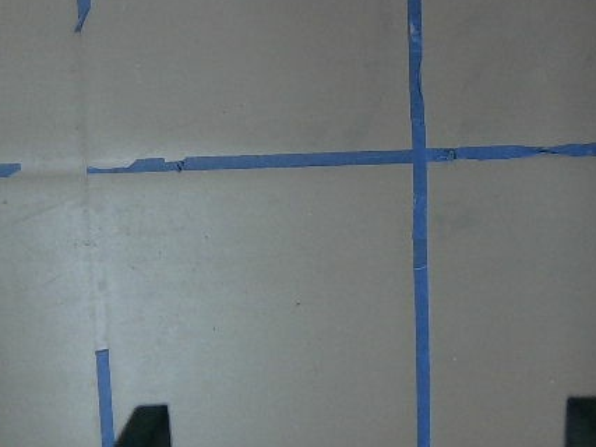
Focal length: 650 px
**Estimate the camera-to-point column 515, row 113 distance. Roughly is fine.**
The depth is 47 cm.

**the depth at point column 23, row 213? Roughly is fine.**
Roughly 51 cm.

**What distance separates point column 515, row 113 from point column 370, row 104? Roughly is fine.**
Just about 11 cm.

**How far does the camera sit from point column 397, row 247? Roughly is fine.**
The camera is 49 cm from point column 397, row 247.

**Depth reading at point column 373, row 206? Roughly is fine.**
49 cm, roughly.

